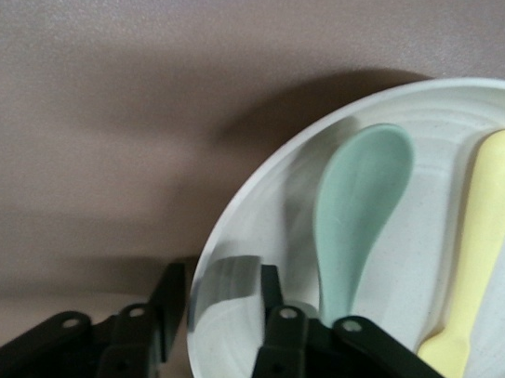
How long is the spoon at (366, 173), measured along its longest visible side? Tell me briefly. It's 0.068 m long.
